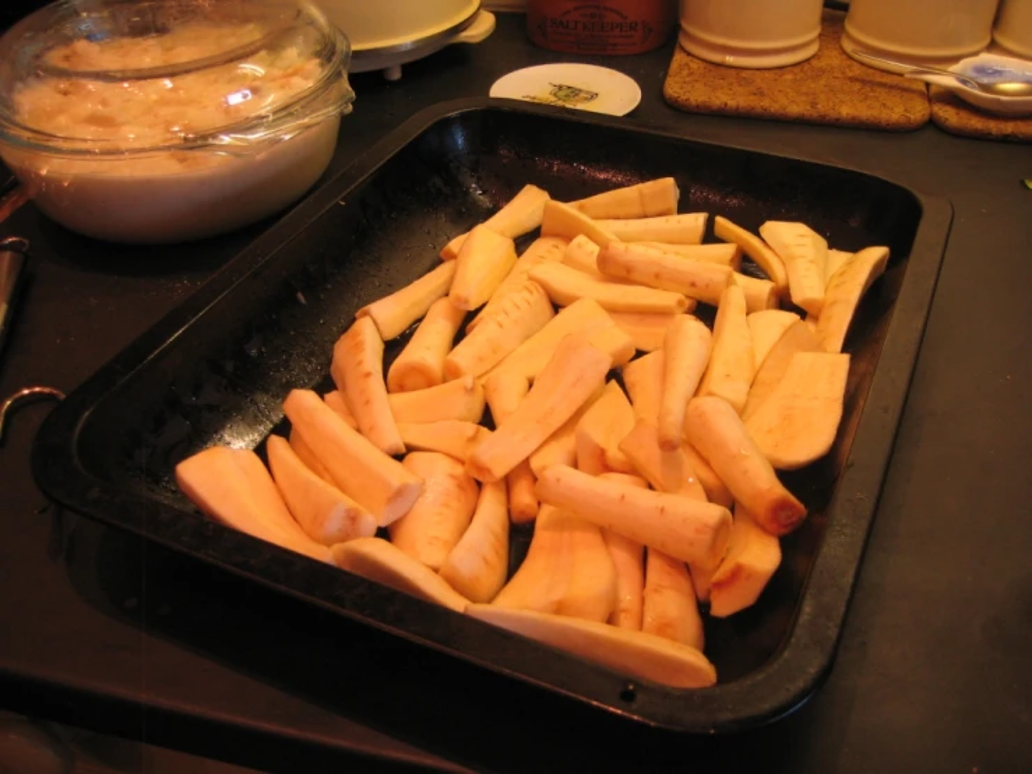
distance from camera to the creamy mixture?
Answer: 707 mm
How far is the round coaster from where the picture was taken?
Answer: 874 mm
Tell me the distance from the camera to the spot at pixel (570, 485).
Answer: 568 mm
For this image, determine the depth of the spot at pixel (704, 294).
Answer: 679 mm
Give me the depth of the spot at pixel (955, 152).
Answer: 813 mm
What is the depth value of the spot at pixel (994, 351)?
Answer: 659 mm
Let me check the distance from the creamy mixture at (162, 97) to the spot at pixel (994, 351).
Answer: 442 mm
